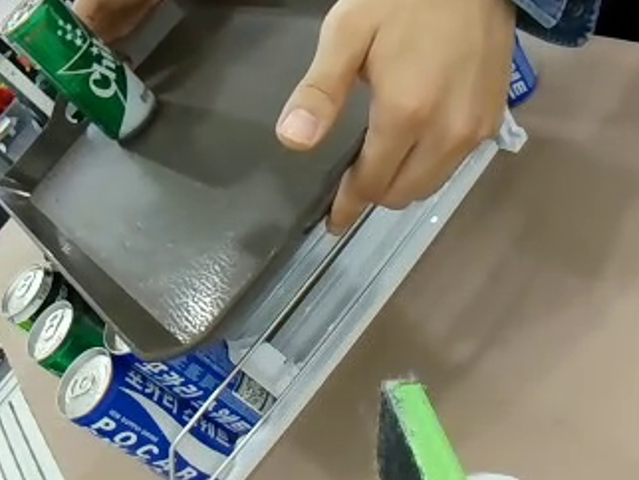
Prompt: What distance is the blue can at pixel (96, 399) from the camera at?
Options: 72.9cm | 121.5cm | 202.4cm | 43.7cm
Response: 43.7cm

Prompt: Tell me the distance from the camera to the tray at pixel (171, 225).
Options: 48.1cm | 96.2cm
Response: 48.1cm

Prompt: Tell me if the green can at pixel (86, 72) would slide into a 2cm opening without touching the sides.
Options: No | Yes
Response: No

